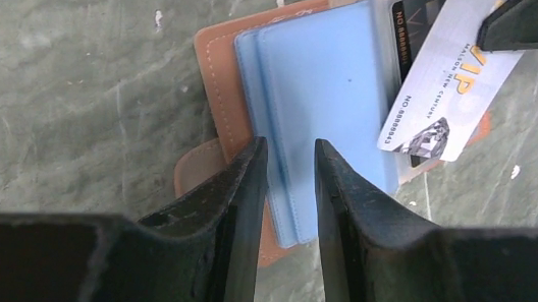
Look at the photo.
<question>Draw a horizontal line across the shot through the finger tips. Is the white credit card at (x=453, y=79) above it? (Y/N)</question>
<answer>Y</answer>
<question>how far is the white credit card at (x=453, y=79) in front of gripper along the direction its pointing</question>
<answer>roughly 42mm</answer>
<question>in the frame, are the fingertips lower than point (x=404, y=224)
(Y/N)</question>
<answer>N</answer>
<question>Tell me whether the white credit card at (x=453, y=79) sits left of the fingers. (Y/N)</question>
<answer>N</answer>
